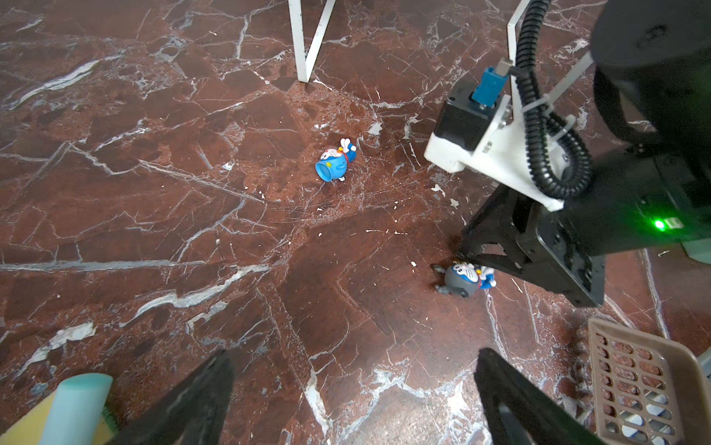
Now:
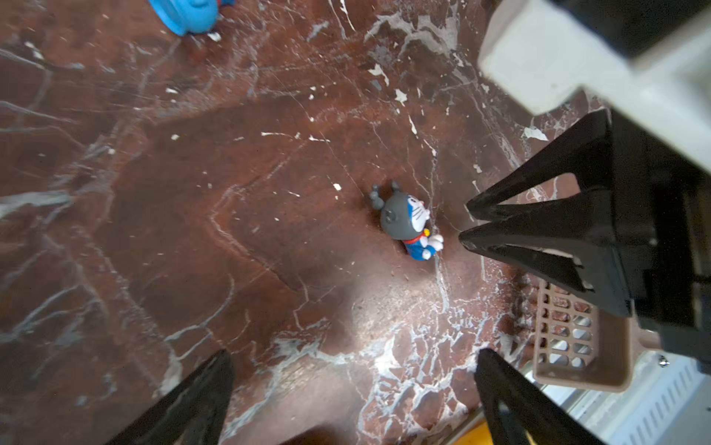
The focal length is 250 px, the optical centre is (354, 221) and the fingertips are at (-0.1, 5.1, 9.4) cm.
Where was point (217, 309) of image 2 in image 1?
[338, 342]
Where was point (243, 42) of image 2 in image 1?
[356, 180]
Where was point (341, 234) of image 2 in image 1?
[417, 297]
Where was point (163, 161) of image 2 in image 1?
[313, 247]
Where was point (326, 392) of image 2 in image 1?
[410, 419]
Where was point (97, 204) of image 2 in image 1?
[281, 272]
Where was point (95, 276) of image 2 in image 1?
[276, 313]
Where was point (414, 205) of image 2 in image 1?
[466, 267]
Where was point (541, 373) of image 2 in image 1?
[609, 437]
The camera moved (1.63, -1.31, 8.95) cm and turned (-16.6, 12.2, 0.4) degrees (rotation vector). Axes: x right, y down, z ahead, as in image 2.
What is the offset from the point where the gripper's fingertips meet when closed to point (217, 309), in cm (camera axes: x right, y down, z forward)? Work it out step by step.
Match in image 1: (338, 342)
Lens distortion: small
With the camera's turn undone = (338, 342) rotated by (16.6, -12.2, -0.4) degrees = (287, 264)
Disparity in x = 287 − 217 = 70 px
Pixels from centre = 287 − 354 = -67 px
Depth = (focal length × move right − pixels from centre × move ahead) / disparity = (250 × 1.63 − (-67) × 8.95) / 70 = (407.5 − (-599.65)) / 70 = 1007.15 / 70 = 14.4 cm
Right of the camera ≈ -7.9 cm
Down from the camera ≈ 4.8 cm
Offset = (right, down, depth) − fingertips = (-7.9, 4.8, 14.4) − (-0.1, 5.1, 9.4) = (-7.8, -0.3, 5.0) cm
Is that point where the fingertips would close? no
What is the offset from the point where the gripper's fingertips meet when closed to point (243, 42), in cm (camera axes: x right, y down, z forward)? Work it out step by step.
Match in image 1: (356, 180)
Lens distortion: small
With the camera's turn undone = (356, 180) rotated by (16.6, -12.2, -0.4) degrees = (299, 97)
Disparity in x = 299 − 243 = 56 px
Pixels from centre = 299 − 354 = -55 px
Depth = (focal length × move right − pixels from centre × move ahead) / disparity = (250 × 1.63 − (-55) × 8.95) / 56 = (407.5 − (-492.25)) / 56 = 899.75 / 56 = 16.1 cm
Right of the camera ≈ -7.2 cm
Down from the camera ≈ -10.8 cm
Offset = (right, down, depth) − fingertips = (-7.2, -10.8, 16.1) − (-0.1, 5.1, 9.4) = (-7.1, -15.9, 6.7) cm
Is that point where the fingertips would close? no
